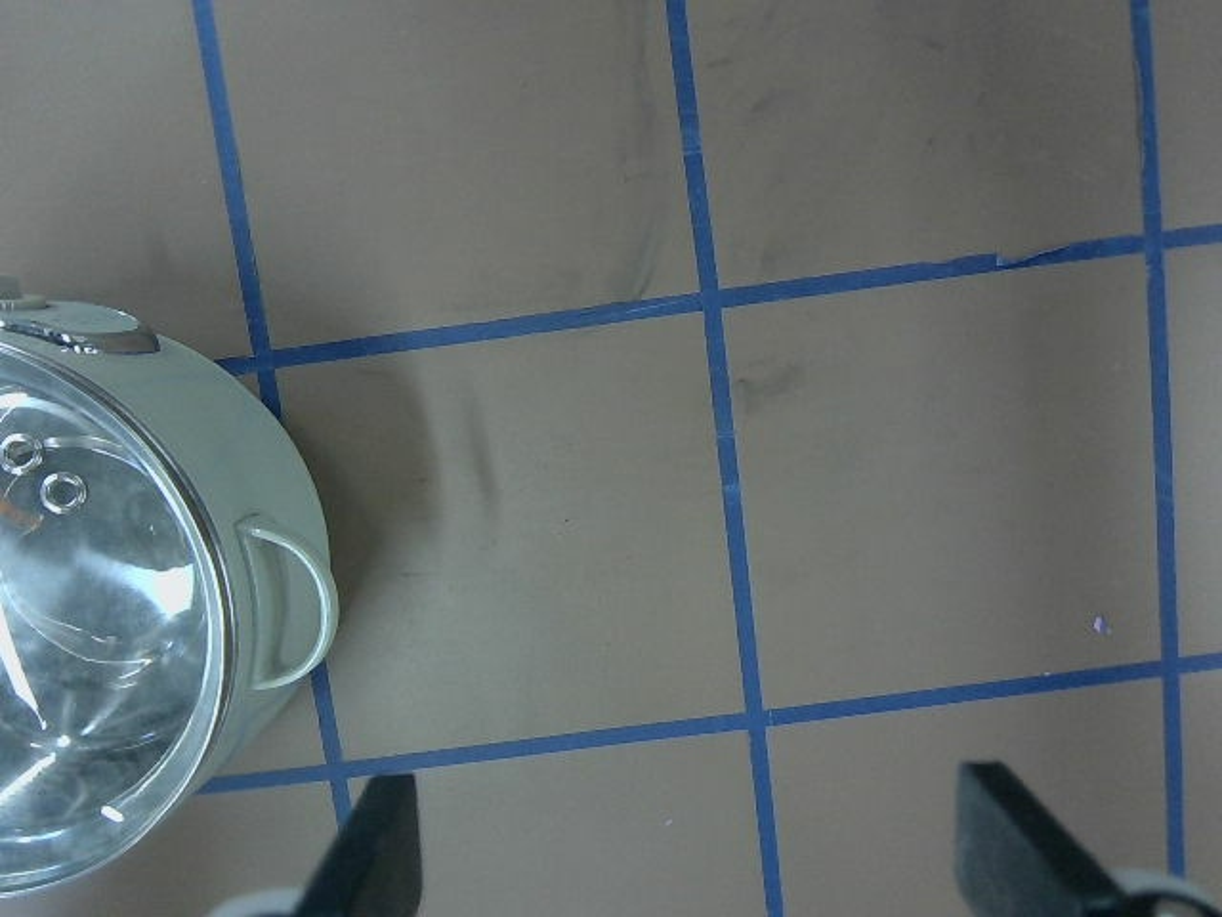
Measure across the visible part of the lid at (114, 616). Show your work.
Physical size ≈ 19.2 cm
Edges: (114, 405), (114, 854)
Size in pixels = 854 − 405 = 449 px
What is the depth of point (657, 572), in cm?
49.3
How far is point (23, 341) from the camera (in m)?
0.36
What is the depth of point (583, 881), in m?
0.52
